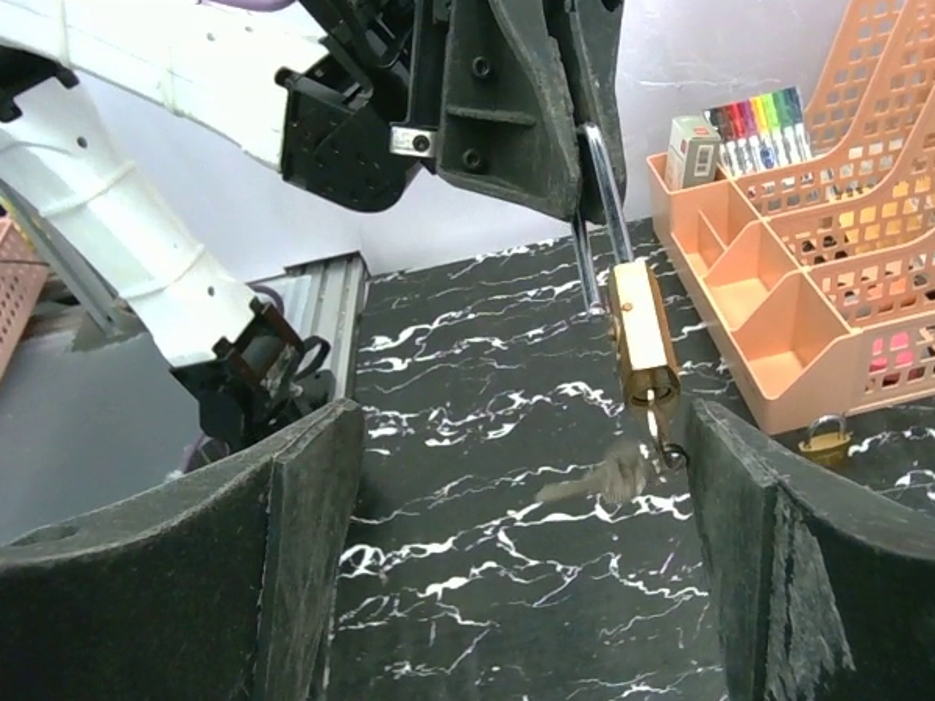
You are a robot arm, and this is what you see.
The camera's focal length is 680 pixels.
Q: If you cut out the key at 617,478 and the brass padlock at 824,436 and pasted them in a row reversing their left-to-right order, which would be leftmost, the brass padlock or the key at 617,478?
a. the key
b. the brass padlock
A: b. the brass padlock
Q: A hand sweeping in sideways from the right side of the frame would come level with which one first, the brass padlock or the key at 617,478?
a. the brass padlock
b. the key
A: a. the brass padlock
